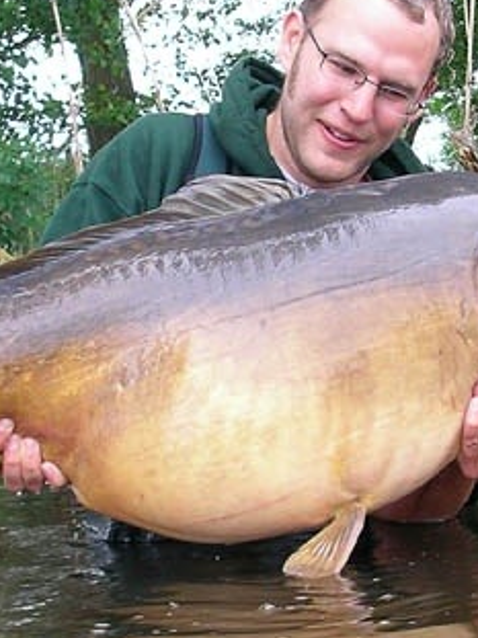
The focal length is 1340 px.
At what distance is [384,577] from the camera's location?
2.67 meters

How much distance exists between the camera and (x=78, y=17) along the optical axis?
903 cm

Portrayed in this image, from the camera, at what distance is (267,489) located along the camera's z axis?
7.57ft

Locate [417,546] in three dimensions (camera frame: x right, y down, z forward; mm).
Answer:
(404, 516, 3021)

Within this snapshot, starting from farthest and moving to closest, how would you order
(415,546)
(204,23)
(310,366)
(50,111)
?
(204,23) → (50,111) → (415,546) → (310,366)

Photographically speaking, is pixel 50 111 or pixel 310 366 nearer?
pixel 310 366

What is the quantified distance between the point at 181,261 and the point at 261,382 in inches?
10.3

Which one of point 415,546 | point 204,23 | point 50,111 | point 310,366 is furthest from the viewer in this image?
point 204,23

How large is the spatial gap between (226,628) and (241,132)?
1.42 meters

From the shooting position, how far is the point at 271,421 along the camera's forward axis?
7.49 ft

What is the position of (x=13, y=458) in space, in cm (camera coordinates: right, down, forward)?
(-40, 25, 235)

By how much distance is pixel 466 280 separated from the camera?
2.33 m

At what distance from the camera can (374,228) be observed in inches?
92.9

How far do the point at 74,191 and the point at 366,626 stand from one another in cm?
148

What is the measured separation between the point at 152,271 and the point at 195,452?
324mm

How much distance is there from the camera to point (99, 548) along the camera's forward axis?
10.3 feet

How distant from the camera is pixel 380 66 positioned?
292 centimetres

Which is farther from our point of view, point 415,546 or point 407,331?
point 415,546

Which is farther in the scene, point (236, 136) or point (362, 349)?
point (236, 136)

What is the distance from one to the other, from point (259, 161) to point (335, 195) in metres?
0.81

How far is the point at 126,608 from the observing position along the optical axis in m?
2.45

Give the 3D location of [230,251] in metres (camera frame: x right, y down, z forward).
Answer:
(-0.01, -0.12, 2.36)

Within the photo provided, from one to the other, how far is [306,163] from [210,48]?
949 cm
